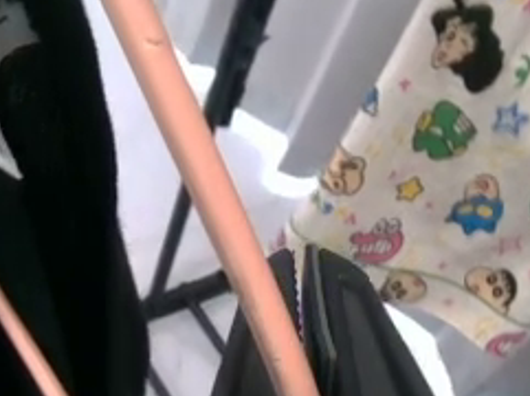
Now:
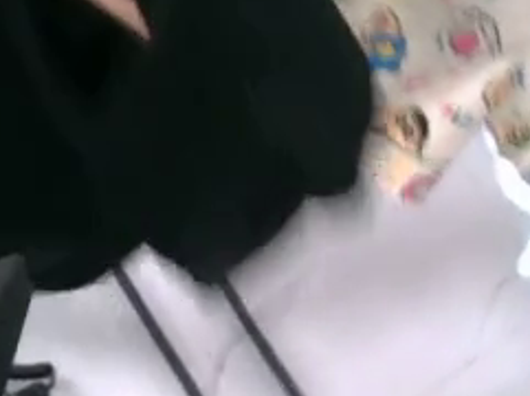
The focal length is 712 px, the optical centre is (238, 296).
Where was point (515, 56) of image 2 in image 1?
out of view
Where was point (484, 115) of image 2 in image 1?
out of view
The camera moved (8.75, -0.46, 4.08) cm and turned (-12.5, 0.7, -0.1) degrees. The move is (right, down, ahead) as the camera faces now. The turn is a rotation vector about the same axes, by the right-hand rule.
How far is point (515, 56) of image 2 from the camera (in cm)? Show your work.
Same point in image 1: out of view, so can't triangulate
Estimated depth ≈ 51.2 cm
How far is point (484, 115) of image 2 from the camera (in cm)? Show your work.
Same point in image 1: out of view, so can't triangulate
Estimated depth ≈ 56.0 cm
